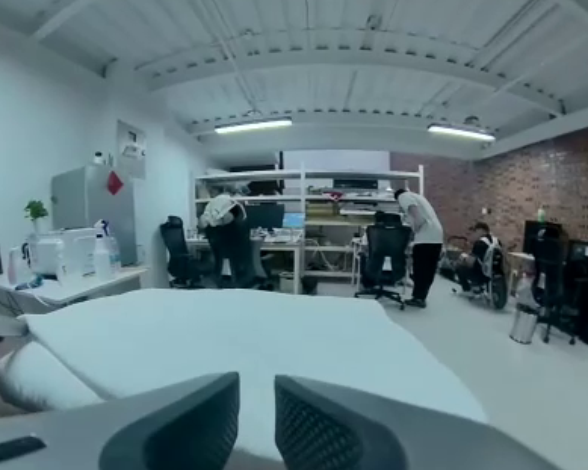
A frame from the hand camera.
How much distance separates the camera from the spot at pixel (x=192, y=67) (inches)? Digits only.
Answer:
87
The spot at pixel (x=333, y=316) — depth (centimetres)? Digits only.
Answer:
40
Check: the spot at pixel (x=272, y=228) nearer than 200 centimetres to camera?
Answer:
no
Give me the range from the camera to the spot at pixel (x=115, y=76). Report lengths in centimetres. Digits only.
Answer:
172
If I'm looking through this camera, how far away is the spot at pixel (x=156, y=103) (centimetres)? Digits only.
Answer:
243
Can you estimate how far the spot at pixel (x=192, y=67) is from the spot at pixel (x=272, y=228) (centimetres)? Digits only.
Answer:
233
